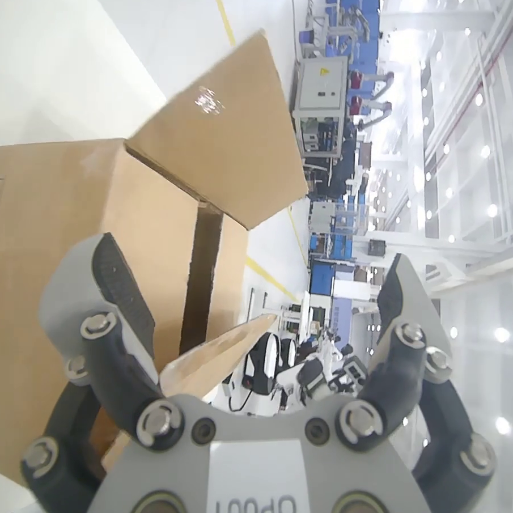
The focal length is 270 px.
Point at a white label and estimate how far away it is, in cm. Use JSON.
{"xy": [257, 482], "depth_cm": 5.2}
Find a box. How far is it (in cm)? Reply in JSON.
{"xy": [181, 191], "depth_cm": 24.8}
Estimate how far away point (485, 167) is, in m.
5.590
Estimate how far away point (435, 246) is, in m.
6.631
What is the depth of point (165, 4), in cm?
131.8
